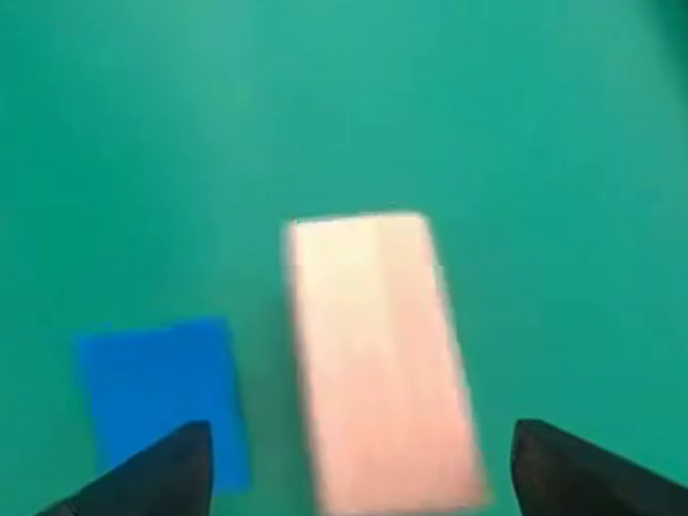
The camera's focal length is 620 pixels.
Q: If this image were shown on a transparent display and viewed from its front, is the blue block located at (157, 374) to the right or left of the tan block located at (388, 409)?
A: left
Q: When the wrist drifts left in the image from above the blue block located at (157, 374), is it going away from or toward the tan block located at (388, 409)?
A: away from
